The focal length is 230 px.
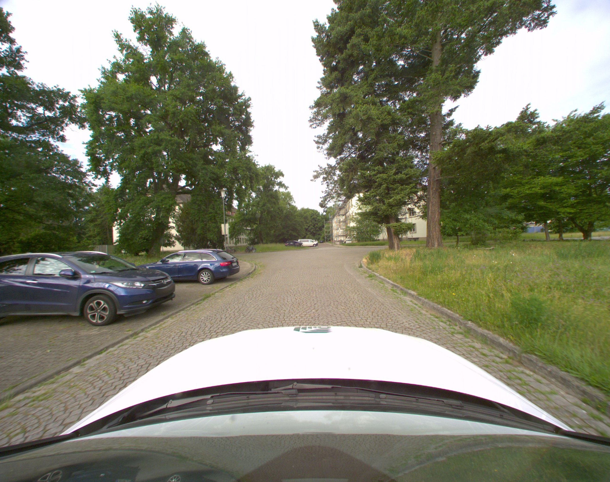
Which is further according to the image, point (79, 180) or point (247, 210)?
point (247, 210)

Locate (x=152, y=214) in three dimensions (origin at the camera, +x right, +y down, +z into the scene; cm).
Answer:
(-1490, -241, 2166)

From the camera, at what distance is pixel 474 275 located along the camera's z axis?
228 inches

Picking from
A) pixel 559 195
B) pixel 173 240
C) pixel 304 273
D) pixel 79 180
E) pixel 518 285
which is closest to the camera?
pixel 518 285

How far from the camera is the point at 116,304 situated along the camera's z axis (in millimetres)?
4839

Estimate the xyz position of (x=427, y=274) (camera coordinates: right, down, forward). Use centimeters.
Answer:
(356, 103, 686)

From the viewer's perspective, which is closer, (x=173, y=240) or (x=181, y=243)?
(x=181, y=243)

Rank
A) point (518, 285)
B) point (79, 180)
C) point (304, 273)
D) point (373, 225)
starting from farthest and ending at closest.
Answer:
point (373, 225), point (79, 180), point (304, 273), point (518, 285)

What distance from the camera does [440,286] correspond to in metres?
5.93

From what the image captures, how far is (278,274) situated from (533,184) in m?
24.1

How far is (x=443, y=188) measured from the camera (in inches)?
700

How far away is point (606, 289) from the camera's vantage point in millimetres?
4073

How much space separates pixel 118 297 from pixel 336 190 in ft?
56.7

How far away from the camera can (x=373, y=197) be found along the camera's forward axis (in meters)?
17.3

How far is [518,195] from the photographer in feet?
77.7

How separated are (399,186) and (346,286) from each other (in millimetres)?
11216

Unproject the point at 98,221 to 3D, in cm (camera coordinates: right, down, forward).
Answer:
(-4846, -418, 5253)

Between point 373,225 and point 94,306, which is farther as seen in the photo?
point 373,225

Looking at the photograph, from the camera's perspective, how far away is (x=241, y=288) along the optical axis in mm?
8235

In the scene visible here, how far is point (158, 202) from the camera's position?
21.8 meters

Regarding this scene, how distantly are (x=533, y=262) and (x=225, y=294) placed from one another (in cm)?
1031

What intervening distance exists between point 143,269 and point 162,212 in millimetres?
23638

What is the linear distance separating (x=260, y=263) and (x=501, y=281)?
1559cm
